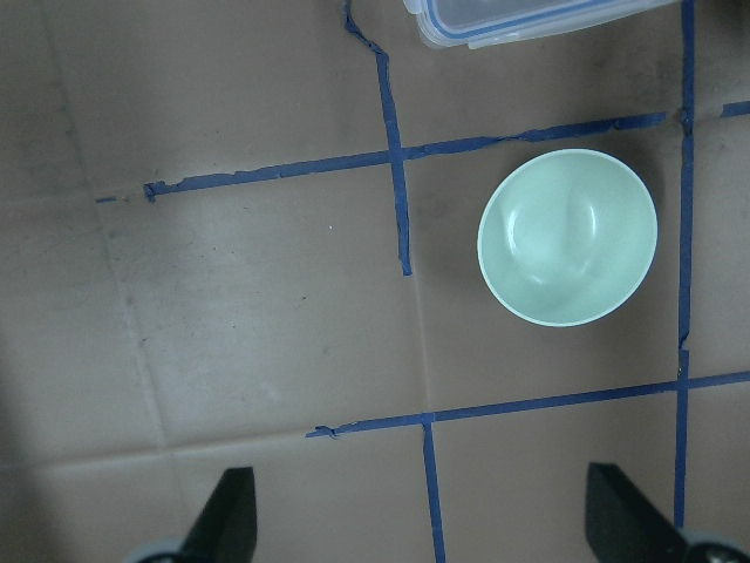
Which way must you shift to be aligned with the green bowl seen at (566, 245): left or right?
Right.
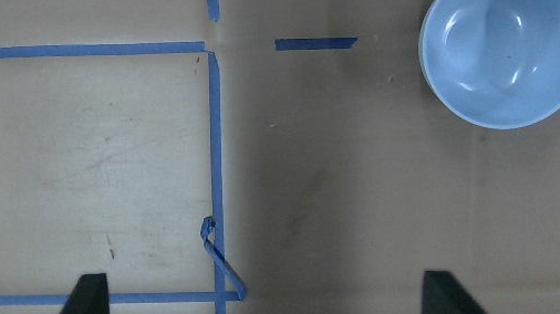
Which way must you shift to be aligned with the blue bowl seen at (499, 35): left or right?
Right.
